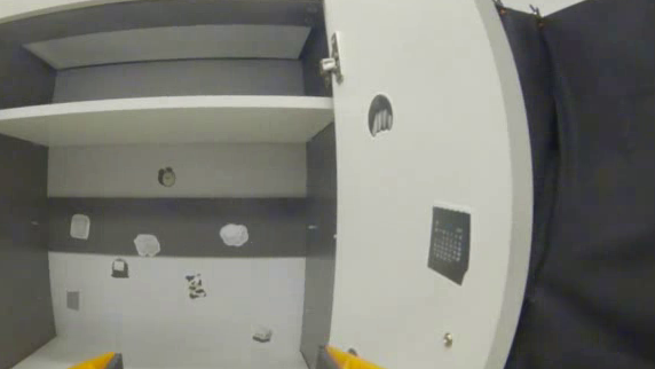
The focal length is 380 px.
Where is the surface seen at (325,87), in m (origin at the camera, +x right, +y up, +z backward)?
(0.003, 0.150, -0.497)

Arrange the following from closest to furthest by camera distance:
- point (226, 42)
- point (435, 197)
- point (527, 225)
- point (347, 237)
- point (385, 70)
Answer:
point (527, 225)
point (435, 197)
point (385, 70)
point (347, 237)
point (226, 42)

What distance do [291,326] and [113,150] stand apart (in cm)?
51.1

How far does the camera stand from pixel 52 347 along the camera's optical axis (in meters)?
0.483

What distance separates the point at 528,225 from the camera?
0.152 meters

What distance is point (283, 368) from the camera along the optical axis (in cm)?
59.7

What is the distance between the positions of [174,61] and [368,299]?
2.032 ft

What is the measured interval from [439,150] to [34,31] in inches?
22.69

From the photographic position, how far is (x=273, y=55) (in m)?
0.678

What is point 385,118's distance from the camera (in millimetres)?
289

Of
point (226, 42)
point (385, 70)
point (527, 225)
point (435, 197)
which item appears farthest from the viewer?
point (226, 42)

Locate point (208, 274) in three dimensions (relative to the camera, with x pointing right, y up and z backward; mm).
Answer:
(-211, -188, -631)

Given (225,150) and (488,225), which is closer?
(488,225)

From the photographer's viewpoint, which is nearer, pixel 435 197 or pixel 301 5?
pixel 435 197

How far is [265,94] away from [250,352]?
0.571 meters

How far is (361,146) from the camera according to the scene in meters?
0.349

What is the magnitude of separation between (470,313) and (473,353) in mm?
23

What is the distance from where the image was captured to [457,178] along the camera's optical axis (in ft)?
0.637

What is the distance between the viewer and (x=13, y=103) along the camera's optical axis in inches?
16.85

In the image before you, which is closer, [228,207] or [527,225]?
[527,225]

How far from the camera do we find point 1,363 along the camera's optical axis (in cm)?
33.8

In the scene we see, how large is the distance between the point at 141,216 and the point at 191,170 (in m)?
0.135

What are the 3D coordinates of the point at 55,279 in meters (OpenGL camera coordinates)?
(-0.509, -0.208, -0.545)
